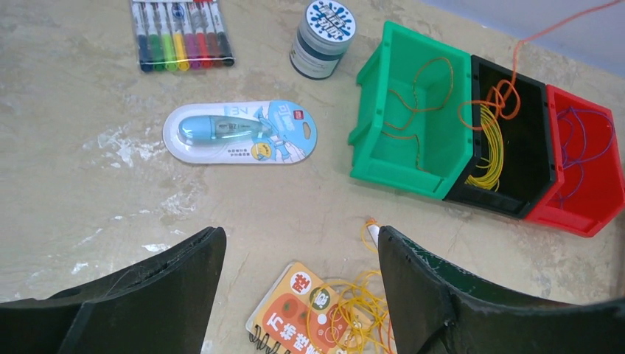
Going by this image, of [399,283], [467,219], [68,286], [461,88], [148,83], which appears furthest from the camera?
[467,219]

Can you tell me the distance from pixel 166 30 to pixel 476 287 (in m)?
0.398

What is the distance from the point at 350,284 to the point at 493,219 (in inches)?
9.06

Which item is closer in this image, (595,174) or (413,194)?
(413,194)

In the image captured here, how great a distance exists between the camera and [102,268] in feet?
0.930

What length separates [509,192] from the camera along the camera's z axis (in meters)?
0.425

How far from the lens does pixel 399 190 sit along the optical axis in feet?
1.306

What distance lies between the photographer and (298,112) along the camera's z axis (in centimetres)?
38.4

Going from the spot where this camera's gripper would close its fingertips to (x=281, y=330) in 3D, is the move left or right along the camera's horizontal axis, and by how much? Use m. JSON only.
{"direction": "left", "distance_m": 0.026}

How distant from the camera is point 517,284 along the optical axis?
41.0 centimetres

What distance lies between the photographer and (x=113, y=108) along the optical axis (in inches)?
12.80

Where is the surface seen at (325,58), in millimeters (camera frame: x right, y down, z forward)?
(9, -141, 366)

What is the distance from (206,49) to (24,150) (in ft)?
0.664

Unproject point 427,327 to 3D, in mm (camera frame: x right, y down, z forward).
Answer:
(30, 40, 84)

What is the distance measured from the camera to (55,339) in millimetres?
52

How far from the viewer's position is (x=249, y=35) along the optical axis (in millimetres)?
399

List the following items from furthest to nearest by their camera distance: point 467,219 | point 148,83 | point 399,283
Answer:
1. point 467,219
2. point 148,83
3. point 399,283

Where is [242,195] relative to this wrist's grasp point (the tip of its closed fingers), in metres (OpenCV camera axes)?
(-0.073, -0.009, 0.191)

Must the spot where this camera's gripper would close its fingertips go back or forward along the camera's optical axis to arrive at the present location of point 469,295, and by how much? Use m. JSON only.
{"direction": "back", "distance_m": 0.078}

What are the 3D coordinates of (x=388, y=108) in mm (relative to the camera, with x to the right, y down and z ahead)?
(95, -96, 423)

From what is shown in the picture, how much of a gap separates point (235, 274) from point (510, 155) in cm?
39.4

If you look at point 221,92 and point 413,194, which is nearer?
point 221,92

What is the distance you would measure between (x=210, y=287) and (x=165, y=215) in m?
0.213

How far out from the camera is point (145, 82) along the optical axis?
343 millimetres

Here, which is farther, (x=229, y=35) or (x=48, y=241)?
(x=229, y=35)

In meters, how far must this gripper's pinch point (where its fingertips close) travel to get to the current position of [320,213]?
0.212

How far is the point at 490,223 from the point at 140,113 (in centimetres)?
45.0
